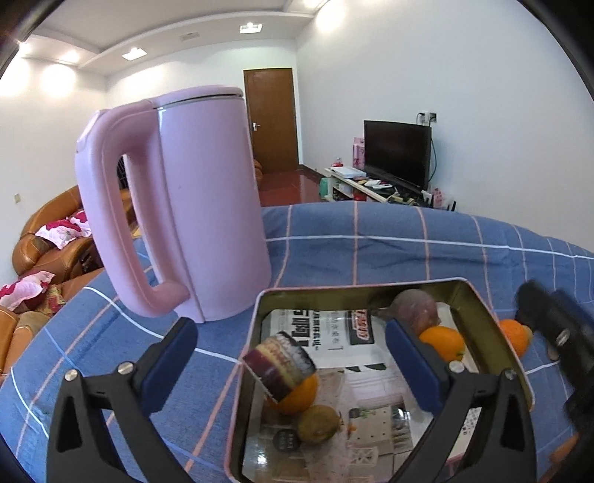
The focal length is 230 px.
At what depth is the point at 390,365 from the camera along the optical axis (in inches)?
6.22

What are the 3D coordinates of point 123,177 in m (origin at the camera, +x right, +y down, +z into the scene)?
(-2.643, -1.227, 2.742)

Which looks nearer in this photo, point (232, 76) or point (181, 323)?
point (181, 323)

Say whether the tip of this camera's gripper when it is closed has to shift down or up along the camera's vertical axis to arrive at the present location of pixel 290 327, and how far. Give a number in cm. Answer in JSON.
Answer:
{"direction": "down", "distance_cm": 3.0}

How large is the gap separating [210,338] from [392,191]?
1.58m

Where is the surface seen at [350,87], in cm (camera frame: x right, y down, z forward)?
(66.0, -182.4, 193.2)

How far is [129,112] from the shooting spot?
93 mm

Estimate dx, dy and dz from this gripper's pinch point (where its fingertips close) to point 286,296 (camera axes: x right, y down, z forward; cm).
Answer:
(-0.3, 0.1, 6.0)

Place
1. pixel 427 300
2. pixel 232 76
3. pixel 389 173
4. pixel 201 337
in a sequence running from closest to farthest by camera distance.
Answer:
1. pixel 427 300
2. pixel 201 337
3. pixel 389 173
4. pixel 232 76

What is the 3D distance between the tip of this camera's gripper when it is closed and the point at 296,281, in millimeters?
135

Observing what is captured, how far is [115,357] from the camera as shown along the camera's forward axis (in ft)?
0.53

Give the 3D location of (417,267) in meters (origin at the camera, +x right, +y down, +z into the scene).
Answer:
(0.150, 0.015, 0.238)

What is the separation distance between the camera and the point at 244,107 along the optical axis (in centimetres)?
17.2

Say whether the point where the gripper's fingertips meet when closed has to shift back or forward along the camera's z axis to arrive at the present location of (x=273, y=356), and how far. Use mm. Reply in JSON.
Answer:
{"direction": "back", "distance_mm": 22}

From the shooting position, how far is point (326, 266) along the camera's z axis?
272 mm

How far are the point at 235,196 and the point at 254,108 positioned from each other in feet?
13.37

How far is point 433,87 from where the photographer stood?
1.00m

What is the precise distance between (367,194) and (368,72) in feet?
4.28

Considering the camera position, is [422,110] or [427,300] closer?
[427,300]

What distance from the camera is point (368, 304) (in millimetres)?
194

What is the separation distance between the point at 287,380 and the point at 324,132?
3323mm

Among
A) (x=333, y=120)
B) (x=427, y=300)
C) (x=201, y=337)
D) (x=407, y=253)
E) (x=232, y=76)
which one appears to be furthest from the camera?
(x=232, y=76)

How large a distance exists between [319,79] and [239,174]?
11.158 feet

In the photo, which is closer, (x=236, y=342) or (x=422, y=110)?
(x=236, y=342)

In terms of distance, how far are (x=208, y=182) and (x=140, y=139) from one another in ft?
0.21

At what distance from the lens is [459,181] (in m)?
1.10

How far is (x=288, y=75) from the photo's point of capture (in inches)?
125.14
